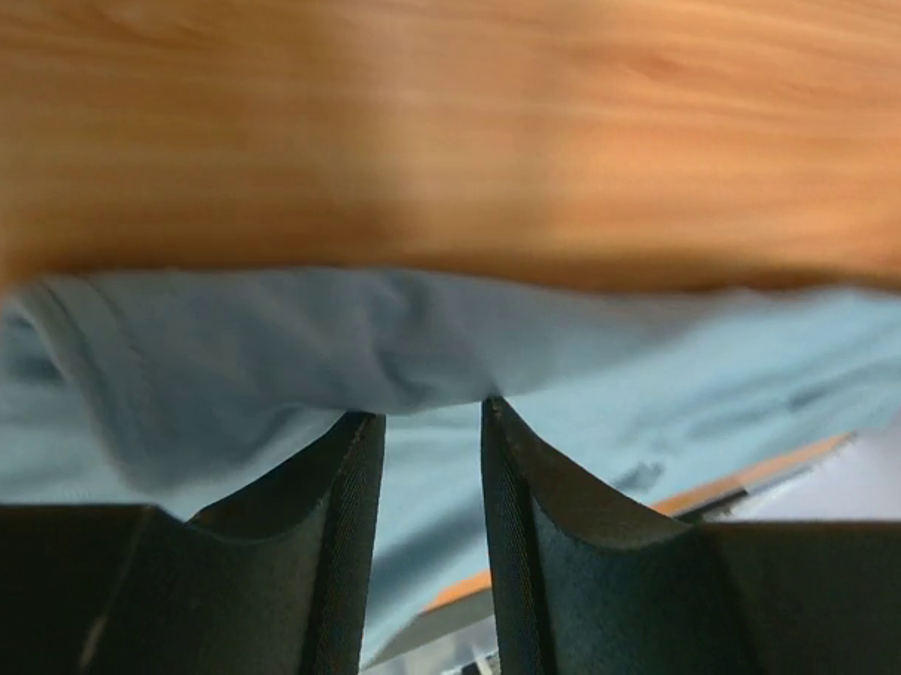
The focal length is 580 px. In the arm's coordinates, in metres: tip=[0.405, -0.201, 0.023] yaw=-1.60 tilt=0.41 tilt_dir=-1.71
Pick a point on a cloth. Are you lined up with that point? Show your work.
Cloth: at (144, 386)
Where the gripper would land: (424, 388)
Gap right in the picture ~ -0.057 m
Gap up in the picture ~ 0.034 m
Picture right, in the arm's axes = (cos(yaw), sin(yaw)) = (cos(-1.60), sin(-1.60)) = (-0.029, -1.000)
Picture up, in the arm's axes = (-sin(yaw), cos(yaw)) = (1.000, -0.029)
Move = gap right * picture right + gap up * picture up = -0.057 * (-0.029, -1.000) + 0.034 * (1.000, -0.029) = (0.036, 0.056) m
Goal = tip + move = (0.405, -0.201) + (0.036, 0.056) = (0.441, -0.145) m
Distance to move = sqrt(0.036**2 + 0.056**2) = 0.067 m
Lined up (within 0.02 m)? 0.067 >= 0.02, so no
